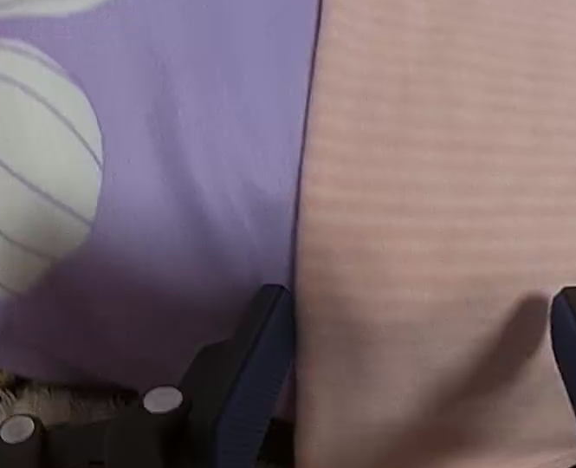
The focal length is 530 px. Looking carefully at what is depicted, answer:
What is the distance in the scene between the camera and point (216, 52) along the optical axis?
12.0 centimetres

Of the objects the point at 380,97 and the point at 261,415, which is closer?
the point at 261,415

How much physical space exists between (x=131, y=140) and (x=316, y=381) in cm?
6.6

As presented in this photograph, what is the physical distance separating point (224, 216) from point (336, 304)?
0.030 meters

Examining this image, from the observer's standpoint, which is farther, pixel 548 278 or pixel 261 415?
pixel 548 278

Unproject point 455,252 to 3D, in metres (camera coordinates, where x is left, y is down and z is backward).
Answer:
(-0.038, 0.005, -0.117)

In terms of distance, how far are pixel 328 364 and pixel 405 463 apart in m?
0.034

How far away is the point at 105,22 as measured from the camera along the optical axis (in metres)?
0.117

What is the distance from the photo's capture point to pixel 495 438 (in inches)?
4.82

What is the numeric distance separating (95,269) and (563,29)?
141 millimetres

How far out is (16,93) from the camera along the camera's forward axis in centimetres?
11.0

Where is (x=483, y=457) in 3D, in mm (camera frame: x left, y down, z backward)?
(-47, 60, -124)

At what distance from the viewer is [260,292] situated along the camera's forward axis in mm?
110

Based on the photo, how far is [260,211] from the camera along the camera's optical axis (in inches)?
4.54

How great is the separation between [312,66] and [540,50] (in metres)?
0.065

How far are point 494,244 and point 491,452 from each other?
0.056m

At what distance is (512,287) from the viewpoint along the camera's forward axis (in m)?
0.118

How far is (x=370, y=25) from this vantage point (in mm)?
125

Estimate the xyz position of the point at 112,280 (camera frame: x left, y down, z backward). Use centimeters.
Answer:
(3.9, 1.1, -11.3)

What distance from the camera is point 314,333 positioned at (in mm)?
114
